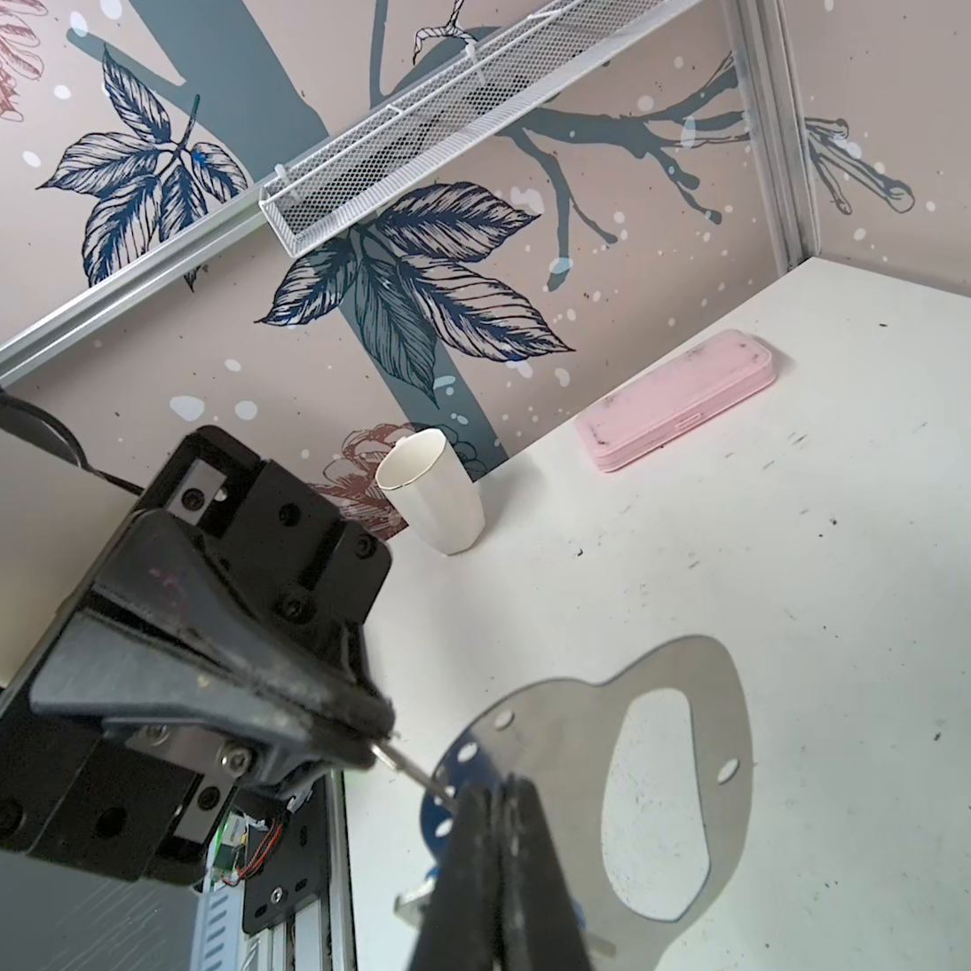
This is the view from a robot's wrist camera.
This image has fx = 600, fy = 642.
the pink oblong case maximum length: 205 mm
